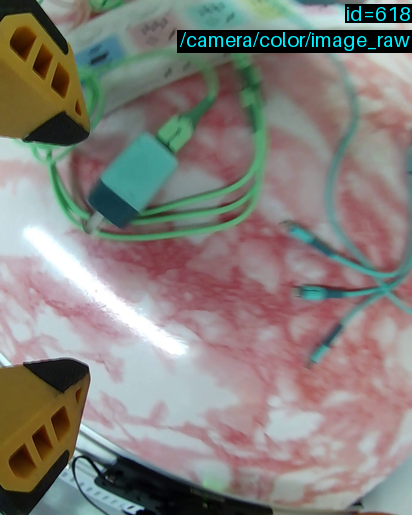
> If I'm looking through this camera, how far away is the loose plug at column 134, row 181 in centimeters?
13.4 centimetres.
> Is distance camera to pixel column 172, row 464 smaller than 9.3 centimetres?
No.
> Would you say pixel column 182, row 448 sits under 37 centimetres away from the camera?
Yes.
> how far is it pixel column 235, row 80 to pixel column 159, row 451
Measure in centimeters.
29.3 centimetres.
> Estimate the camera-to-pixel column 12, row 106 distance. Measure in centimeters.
5.9 centimetres.
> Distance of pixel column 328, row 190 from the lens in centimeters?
16.4 centimetres.
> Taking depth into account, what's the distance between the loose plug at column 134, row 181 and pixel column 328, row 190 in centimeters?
12.2 centimetres.
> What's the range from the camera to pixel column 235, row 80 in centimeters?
15.8 centimetres.
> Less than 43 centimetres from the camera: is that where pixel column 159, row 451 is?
Yes.
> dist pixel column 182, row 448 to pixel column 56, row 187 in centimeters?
22.4 centimetres.
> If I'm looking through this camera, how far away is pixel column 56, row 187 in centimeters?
16.2 centimetres.
